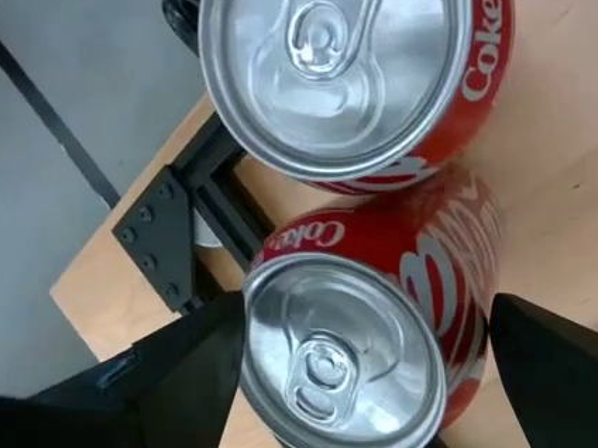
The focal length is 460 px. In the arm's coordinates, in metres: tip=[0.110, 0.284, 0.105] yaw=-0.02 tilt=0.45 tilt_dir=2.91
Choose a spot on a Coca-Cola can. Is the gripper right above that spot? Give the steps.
Coca-Cola can: pixel (370, 288)
Going straight down, the gripper lands at: (355, 316)
Gap right in the picture ≈ 0.006 m
Gap up in the picture ≈ 0.010 m
Picture right, in the arm's axes = (cos(yaw), sin(yaw)) = (cos(-0.02), sin(-0.02)) = (1.000, -0.020)
Picture up, in the arm's axes = (-sin(yaw), cos(yaw)) = (0.020, 1.000)
Move = gap right * picture right + gap up * picture up = 0.006 * (1.000, -0.020) + 0.010 * (0.020, 1.000) = (0.006, 0.010) m
Target = tip + move = (0.110, 0.284) + (0.006, 0.010) = (0.116, 0.294) m
Distance to move = sqrt(0.006^2 + 0.010^2) = 0.012 m
Lined up (within 0.02 m)? 0.012 < 0.02, so yes
